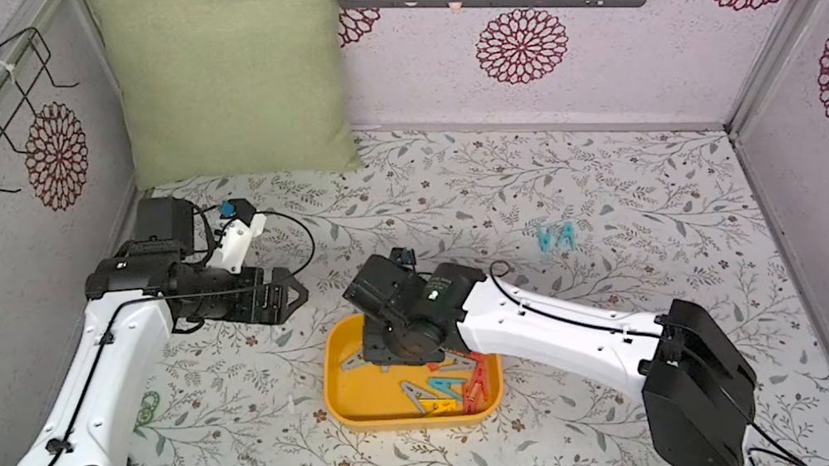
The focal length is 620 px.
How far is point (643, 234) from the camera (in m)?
1.086
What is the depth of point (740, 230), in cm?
108.6
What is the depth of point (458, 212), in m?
1.115
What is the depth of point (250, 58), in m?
0.982
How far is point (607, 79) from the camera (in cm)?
121.1
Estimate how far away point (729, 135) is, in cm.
125.9
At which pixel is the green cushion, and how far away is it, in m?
(230, 66), 0.990 m
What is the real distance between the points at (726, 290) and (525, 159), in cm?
41.8
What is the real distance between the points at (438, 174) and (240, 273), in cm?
52.4
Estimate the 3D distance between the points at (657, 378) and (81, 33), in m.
1.030
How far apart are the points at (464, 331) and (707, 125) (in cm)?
92.1
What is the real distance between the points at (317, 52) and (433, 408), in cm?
57.9
